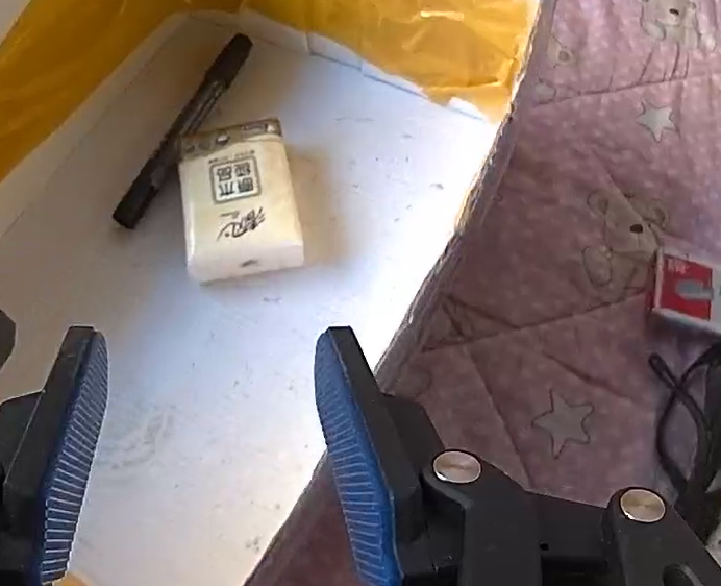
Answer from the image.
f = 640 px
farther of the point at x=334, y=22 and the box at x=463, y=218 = the point at x=334, y=22
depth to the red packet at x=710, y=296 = 282 mm
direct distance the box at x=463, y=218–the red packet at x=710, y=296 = 181 mm
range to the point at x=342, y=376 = 110 mm
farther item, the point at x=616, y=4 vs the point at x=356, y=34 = the point at x=616, y=4
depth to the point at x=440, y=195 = 322 mm
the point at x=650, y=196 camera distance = 324 mm
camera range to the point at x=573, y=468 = 269 mm
